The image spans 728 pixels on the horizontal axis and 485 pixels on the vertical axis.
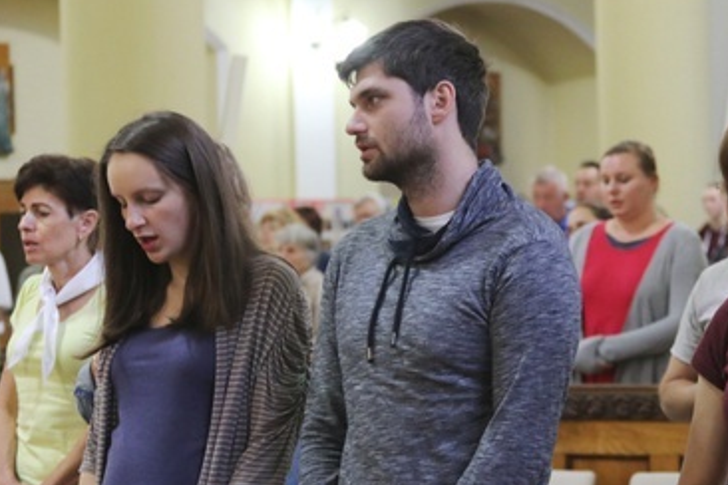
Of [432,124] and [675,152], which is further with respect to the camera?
[675,152]

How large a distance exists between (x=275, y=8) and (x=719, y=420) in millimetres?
11320

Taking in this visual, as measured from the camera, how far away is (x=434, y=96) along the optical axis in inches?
105

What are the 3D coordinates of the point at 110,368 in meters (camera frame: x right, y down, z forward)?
(-0.41, 0.20, 3.08)

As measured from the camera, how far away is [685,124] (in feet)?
30.2

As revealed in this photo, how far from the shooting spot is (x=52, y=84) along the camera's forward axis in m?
13.2

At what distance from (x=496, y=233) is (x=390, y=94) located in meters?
0.24

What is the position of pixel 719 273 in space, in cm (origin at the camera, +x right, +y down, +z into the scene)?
(78, 7, 420)

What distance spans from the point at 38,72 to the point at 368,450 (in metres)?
10.9

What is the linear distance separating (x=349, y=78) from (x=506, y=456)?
67cm

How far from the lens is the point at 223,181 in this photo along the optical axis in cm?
304

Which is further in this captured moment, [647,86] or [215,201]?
[647,86]

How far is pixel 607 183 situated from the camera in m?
5.16

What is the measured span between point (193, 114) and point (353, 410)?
4816mm

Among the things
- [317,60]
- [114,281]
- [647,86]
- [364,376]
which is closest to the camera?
[364,376]

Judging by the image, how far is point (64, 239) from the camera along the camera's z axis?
397 centimetres

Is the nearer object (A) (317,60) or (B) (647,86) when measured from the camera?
(B) (647,86)

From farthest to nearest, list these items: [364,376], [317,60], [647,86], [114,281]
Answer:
1. [317,60]
2. [647,86]
3. [114,281]
4. [364,376]

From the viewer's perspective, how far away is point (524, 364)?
2.53m

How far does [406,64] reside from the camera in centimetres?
263

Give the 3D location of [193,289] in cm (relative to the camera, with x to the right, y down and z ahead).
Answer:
(-27, 7, 301)

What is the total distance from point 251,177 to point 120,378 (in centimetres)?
1021

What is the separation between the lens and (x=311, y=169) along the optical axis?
1375cm
